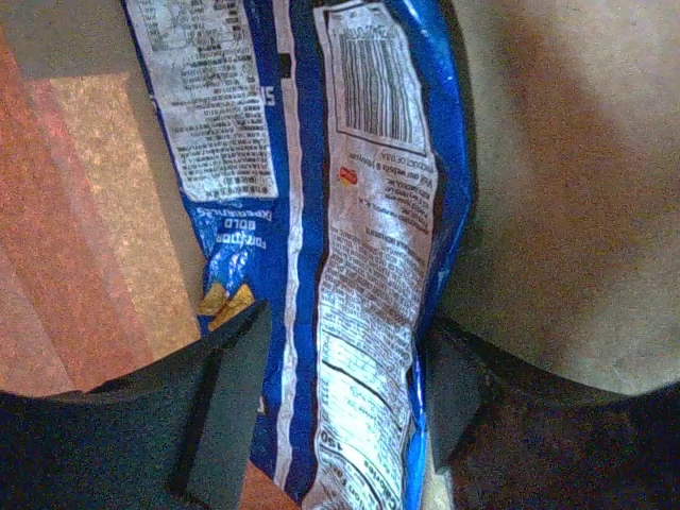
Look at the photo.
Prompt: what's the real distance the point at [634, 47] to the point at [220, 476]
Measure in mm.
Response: 116 mm

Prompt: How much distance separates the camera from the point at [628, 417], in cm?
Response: 4.2 cm

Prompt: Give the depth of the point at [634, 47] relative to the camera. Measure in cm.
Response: 7.0 cm

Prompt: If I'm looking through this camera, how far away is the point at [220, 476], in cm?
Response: 9.1 cm

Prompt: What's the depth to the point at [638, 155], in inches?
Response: 2.9 in

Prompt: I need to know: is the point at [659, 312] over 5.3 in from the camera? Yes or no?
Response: No

